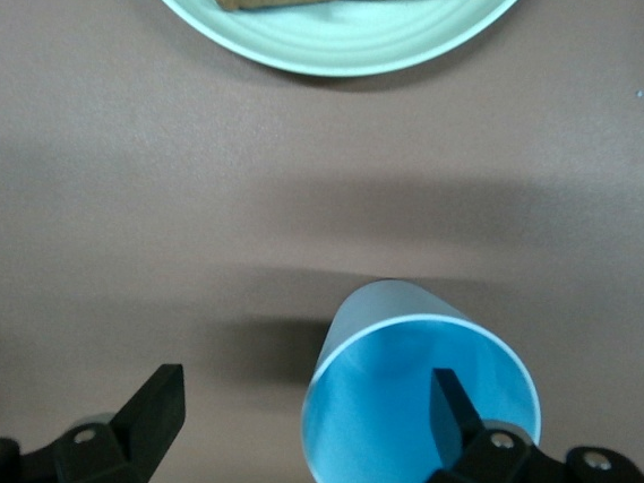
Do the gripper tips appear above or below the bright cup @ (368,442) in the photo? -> above
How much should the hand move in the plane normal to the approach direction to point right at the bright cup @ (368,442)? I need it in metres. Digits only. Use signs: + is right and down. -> +0.024, +0.026
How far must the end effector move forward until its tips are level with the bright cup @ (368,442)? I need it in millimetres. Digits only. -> 11
